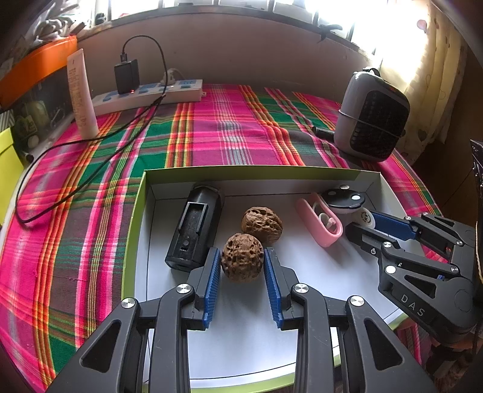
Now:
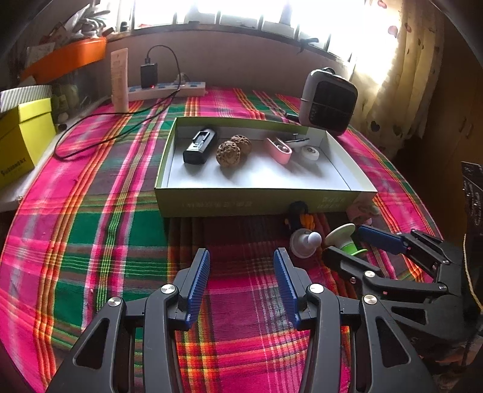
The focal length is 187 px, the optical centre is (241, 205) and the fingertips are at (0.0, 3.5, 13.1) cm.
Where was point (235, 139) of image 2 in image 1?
[253, 223]
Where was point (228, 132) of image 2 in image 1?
[239, 189]
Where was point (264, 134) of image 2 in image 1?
[296, 187]
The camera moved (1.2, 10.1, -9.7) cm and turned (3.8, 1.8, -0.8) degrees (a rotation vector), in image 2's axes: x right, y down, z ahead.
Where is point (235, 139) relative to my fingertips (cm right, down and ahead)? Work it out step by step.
Match in image 1: (253, 223)
Lens distortion: small
Corrected for the turn = (253, 223) rotated by (-3.8, -1.8, 0.8) degrees = (247, 236)
Parallax in y = 236 - 139 = 97 px
Pixels from centre = 236 - 205 = 31 px
Depth = (focal length * move down - pixels from centre * move ahead) / parallax = (187 * 10.1 - 31 * (-9.7)) / 97 = (1888.7 - (-300.7)) / 97 = 2189.4 / 97 = 22.6 cm
Right of the camera ≈ -0.8 cm
Down from the camera ≈ -8.3 cm
From the fingertips = (right, down, depth) - fingertips = (-0.8, -8.3, 22.6) - (0.0, 3.5, 13.1) = (-0.8, -11.8, 9.5) cm
Between the fingers? no
